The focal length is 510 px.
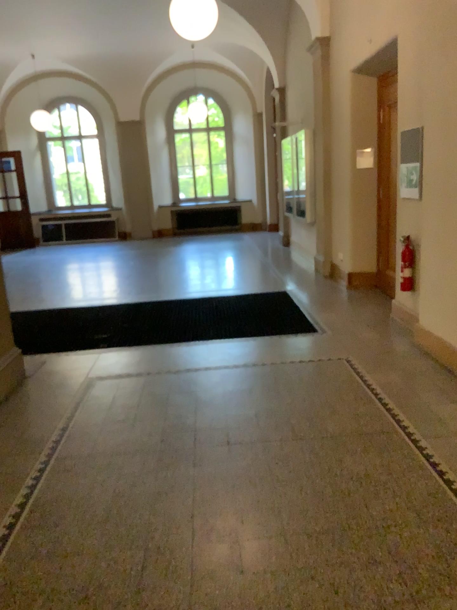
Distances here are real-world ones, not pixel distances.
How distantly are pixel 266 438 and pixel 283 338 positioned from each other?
72.7 inches

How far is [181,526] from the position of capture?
7.50 ft

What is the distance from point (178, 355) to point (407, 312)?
2.06 m

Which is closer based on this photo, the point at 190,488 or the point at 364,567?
the point at 364,567

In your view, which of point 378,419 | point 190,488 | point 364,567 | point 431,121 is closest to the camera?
point 364,567

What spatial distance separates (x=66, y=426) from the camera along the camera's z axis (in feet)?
10.9

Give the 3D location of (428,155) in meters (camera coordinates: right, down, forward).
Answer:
(1.51, -1.08, 3.86)

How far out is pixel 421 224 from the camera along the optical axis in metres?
4.13

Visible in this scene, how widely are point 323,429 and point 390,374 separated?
1000 millimetres

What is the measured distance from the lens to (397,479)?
8.35 ft

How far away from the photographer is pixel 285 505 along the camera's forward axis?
239cm

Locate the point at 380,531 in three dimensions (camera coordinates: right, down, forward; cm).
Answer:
(65, 99, 218)

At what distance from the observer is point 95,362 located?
447 cm

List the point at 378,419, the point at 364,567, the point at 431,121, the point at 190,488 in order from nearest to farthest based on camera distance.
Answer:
the point at 364,567 → the point at 190,488 → the point at 378,419 → the point at 431,121

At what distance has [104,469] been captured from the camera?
2785mm

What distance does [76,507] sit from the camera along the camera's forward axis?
8.09 feet

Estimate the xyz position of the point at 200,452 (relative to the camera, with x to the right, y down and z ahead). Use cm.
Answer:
(-16, 87, 290)

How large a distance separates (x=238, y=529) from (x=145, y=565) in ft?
1.38

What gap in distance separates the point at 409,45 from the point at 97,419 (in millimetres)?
3568

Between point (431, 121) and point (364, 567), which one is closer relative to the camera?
point (364, 567)

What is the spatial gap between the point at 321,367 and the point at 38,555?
8.18 feet

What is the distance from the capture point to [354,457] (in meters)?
2.75
